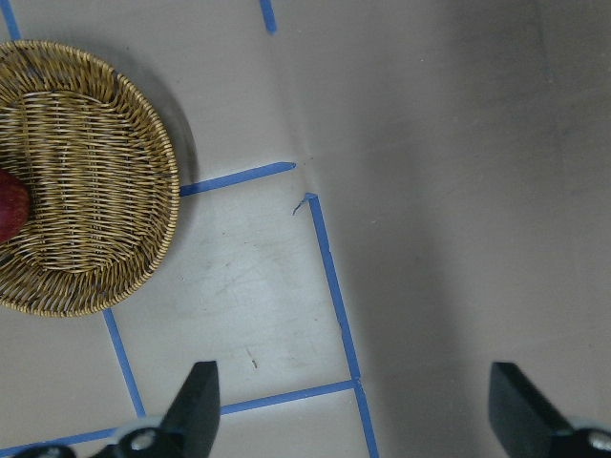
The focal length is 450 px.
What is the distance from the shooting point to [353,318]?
0.452 meters

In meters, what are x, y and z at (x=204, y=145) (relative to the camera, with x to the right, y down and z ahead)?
(-0.104, -0.080, 0.426)

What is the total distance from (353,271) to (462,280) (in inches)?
4.24

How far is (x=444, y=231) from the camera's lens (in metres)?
0.433

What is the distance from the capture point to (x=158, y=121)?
387 mm

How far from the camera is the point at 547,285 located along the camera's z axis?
1.443 feet

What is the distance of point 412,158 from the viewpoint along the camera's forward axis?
421mm

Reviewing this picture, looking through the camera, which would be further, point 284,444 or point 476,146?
point 284,444

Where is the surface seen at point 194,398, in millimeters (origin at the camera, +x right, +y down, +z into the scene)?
(-31, 44, 115)

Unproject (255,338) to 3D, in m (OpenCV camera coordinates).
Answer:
(-0.060, 0.113, 0.460)

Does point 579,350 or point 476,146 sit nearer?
point 476,146

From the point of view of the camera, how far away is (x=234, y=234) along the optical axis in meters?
0.441

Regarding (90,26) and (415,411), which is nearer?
(90,26)

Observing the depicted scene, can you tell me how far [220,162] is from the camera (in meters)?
0.429

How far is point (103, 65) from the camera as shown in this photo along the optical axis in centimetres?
37.8

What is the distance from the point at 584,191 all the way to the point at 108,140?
0.454m

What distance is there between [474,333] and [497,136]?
19.5 centimetres

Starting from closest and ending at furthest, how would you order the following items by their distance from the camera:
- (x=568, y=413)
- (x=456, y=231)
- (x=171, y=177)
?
1. (x=171, y=177)
2. (x=456, y=231)
3. (x=568, y=413)

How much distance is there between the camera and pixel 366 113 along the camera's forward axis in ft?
1.362

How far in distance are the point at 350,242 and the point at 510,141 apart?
0.578ft

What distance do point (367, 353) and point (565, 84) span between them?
317 millimetres

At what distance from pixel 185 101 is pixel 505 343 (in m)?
0.395

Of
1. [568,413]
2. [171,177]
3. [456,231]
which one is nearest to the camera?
[171,177]
